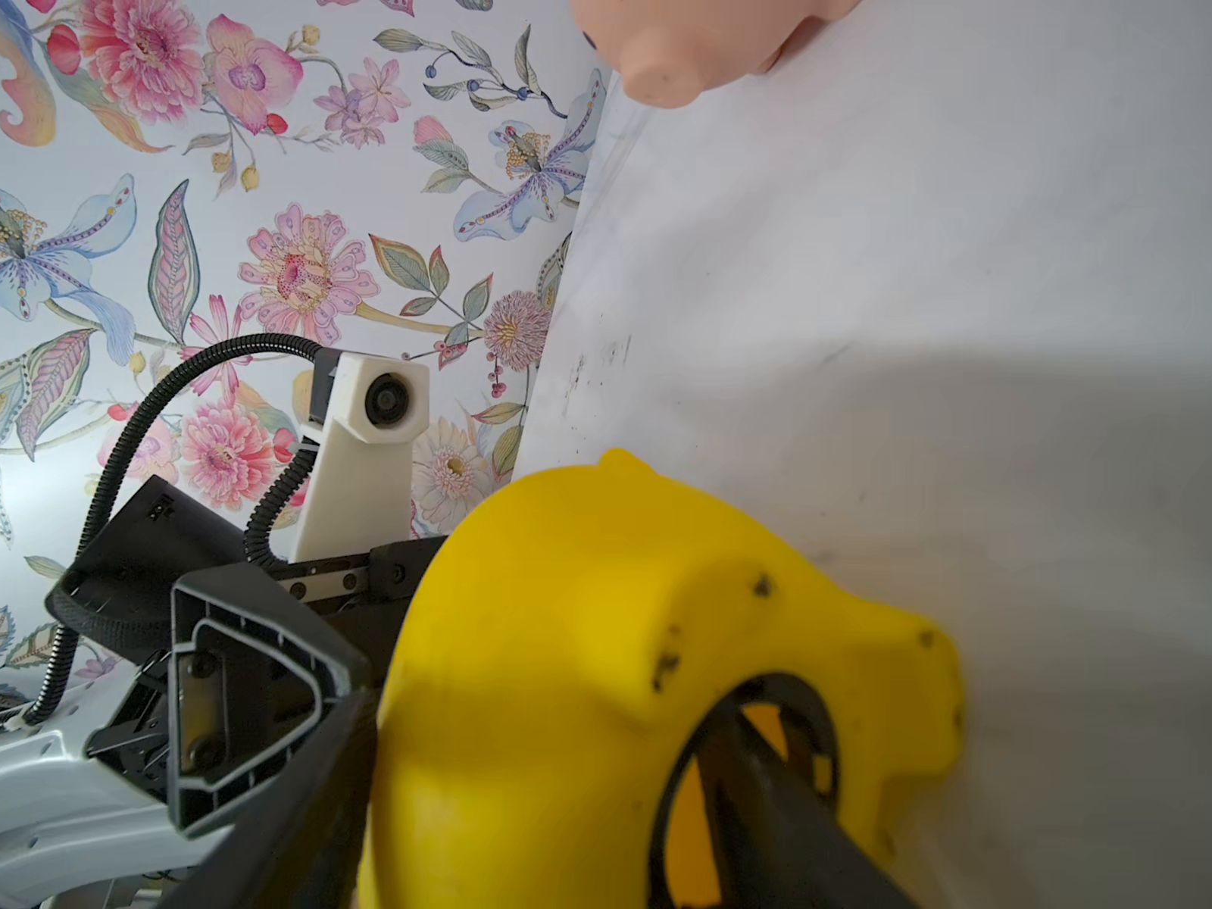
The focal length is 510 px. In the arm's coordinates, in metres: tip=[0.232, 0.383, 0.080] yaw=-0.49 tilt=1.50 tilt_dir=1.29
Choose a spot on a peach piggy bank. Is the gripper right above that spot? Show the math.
Peach piggy bank: pixel (679, 48)
Spot straight below the gripper: (851, 778)
Error right in the picture ≈ 0.097 m (as if seen from straight overhead; perspective puts the point's pixel left of the landing spot)
Error up in the picture ≈ 0.167 m
Picture right, in the arm's axes = (cos(yaw), sin(yaw)) = (cos(-0.49), sin(-0.49)) = (0.882, -0.471)
Picture up, in the arm's axes = (-sin(yaw), cos(yaw)) = (0.471, 0.882)
Move = error right × picture right + error up × picture up = 0.097 × (0.882, -0.471) + 0.167 × (0.471, 0.882) = (0.164, 0.102) m
New position = tip + move = (0.232, 0.383) + (0.164, 0.102) = (0.396, 0.485) m
Distance to move = √(0.164² + 0.102²) = 0.193 m
Lined up (within 0.02 m)? 0.193 ≥ 0.02, so no
